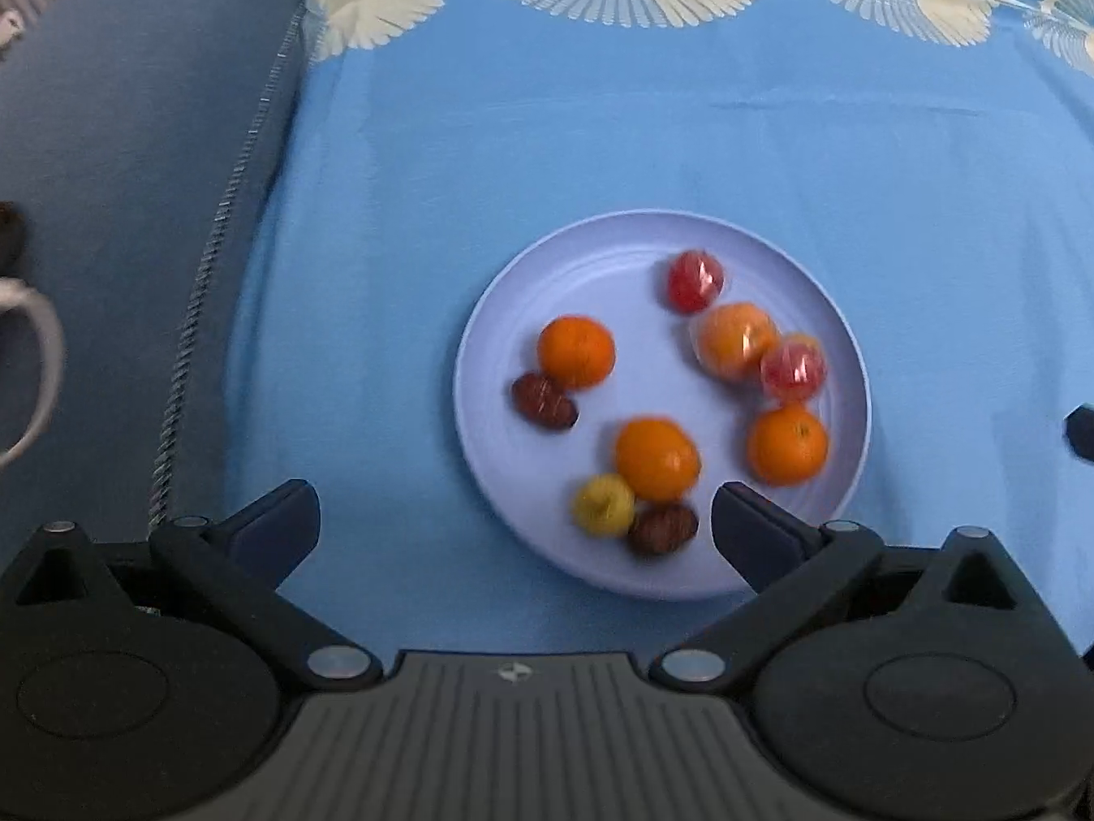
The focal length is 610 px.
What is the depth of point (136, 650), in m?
0.05
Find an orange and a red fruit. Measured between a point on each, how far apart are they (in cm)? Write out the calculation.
Orange: at (656, 455), depth ≈ 24.3 cm
Red fruit: at (697, 279), depth ≈ 29.3 cm
Difference in the image plane ≈ 8.4 cm
Depth difference = 29.3 − 24.3 = 5.0 cm
Total distance = √(difference in the image plane² + depth difference²) = √(8.4² + 5.0²) = 9.8 cm
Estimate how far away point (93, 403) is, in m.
0.20
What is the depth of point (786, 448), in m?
0.24
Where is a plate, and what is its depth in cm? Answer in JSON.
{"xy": [602, 269], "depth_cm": 31.5}
